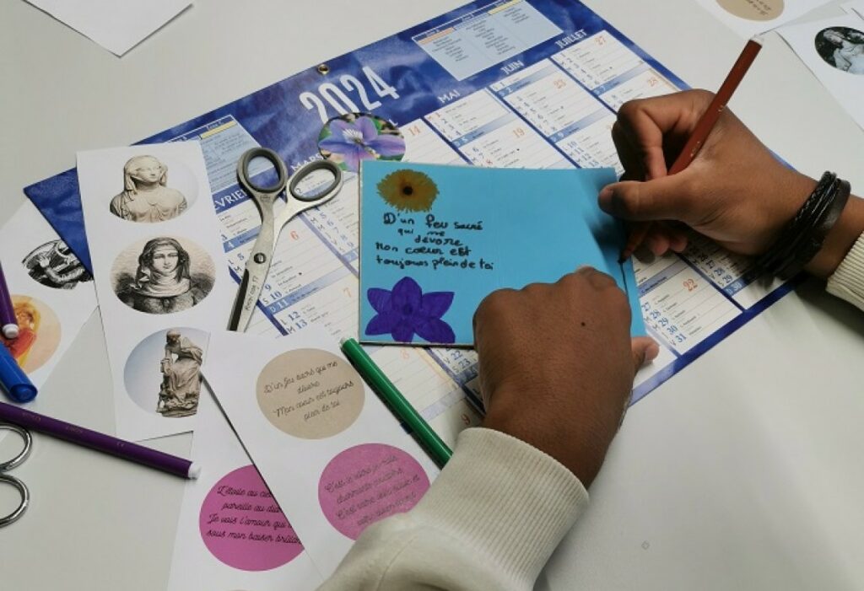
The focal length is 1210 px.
Input: Which is closer to the camera if you compare the spot at [319, 39] and the purple flower cutout at [410, 312]? Reply in plain English.
Output: In the depth comparison of the spot at [319, 39] and the purple flower cutout at [410, 312], the closer one is the purple flower cutout at [410, 312].
Input: Checking: how far is the orange wooden pencil at [700, 132] from my camera right now? Reply in plain English.
Output: From the viewpoint of this photo, the orange wooden pencil at [700, 132] is 70.9 centimetres away.
Input: Estimate, in the real 3D scene, the distance from the metal scissors at [273, 220] to the purple flower cutout at [410, 312]. Reply in plain English.
Output: Between the metal scissors at [273, 220] and the purple flower cutout at [410, 312], the distance is 9.9 centimetres.
Input: Work out how far the metal scissors at [273, 220] is from the camera's viewpoint. Reply in plain English.
Output: The metal scissors at [273, 220] sits 70.4 centimetres from the camera.
Input: How far is the light blue paper card at [473, 244] from where the picture was taken? Reply in plain English.
Output: The camera sees the light blue paper card at [473, 244] at a depth of 70.9 centimetres.
Input: depth check: the spot at [559, 454] vs the spot at [288, 240], which is farther
Reply in plain English.
Output: Of the spot at [559, 454] and the spot at [288, 240], the one with the larger depth is the spot at [288, 240].
